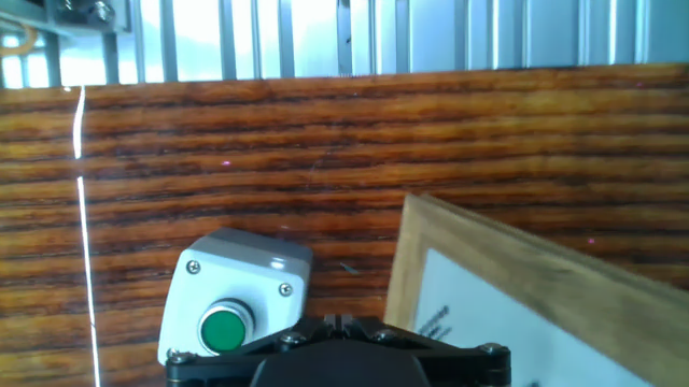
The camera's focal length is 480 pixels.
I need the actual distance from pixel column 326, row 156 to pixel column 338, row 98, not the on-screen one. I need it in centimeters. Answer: 4.0
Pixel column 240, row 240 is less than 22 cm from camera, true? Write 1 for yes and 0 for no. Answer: 0
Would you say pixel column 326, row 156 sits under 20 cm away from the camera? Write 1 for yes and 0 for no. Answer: 0
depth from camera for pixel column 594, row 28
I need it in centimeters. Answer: 32.8
